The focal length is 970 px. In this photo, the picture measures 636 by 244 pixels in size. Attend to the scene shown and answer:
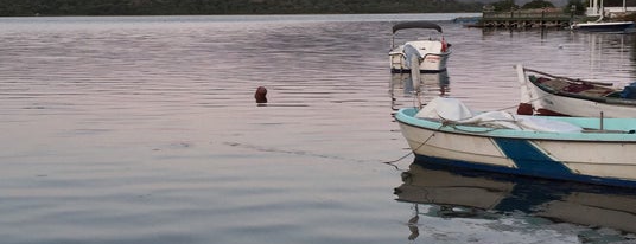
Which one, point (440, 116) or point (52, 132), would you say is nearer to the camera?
point (440, 116)

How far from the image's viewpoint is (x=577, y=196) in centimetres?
1565

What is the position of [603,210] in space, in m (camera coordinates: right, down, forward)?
(4.27, 1.32, 14.65)

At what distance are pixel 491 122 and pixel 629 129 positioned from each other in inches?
105

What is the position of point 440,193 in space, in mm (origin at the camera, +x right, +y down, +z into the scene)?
(2027, 1186, 16057)

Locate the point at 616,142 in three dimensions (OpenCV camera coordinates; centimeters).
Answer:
(472, 33, 1551)

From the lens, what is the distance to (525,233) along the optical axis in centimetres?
1307

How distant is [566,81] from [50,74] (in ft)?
85.6

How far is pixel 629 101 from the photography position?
20.5 meters

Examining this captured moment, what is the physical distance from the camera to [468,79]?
133ft

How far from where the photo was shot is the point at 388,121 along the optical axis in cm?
2548

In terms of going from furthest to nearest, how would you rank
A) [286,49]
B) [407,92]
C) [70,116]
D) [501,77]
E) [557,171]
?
[286,49] → [501,77] → [407,92] → [70,116] → [557,171]

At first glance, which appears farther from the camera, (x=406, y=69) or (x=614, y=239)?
(x=406, y=69)

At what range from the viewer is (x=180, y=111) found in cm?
2757

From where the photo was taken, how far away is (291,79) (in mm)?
39420

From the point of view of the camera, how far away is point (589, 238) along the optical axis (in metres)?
12.8

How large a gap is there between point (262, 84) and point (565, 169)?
2206 centimetres

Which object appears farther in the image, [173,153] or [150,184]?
[173,153]

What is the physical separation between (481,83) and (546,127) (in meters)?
21.5

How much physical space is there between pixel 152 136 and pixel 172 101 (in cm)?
856

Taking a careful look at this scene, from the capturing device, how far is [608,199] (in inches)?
605

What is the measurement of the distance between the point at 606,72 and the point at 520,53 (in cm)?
1775

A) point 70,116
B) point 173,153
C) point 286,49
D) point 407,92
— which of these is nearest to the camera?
point 173,153
